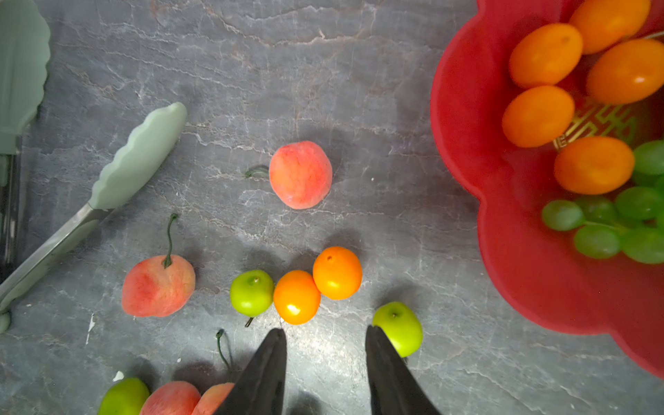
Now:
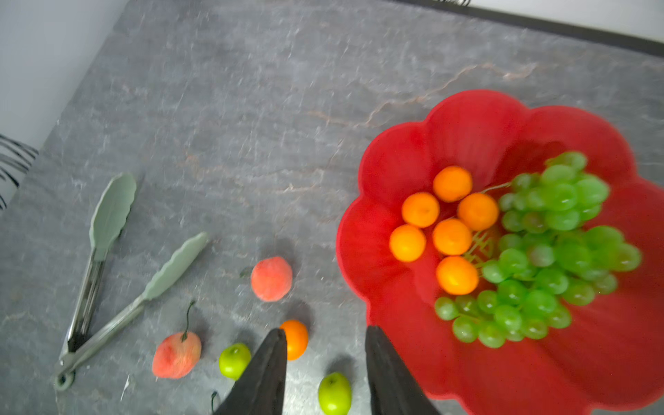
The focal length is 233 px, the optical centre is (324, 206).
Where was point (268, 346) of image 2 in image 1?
on the gripper
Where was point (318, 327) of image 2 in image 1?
[366, 245]
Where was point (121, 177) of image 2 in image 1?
[11, 1]
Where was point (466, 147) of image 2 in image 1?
out of view
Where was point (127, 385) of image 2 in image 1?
[92, 325]
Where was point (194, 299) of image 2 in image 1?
[176, 211]
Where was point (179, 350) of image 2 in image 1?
[162, 280]
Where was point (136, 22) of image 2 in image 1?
out of view
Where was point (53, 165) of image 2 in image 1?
out of view
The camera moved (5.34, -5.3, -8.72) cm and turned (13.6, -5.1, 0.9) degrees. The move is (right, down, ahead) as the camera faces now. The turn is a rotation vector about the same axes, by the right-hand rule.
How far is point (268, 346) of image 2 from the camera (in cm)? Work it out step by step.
Match in image 1: it moves with the camera, so can't triangulate
Estimated depth ≈ 8.1 cm
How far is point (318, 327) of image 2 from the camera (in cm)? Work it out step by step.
Match in image 1: (366, 245)
Lens distortion: small, but non-square pixels can throw off triangulation
Estimated depth ≈ 24.7 cm
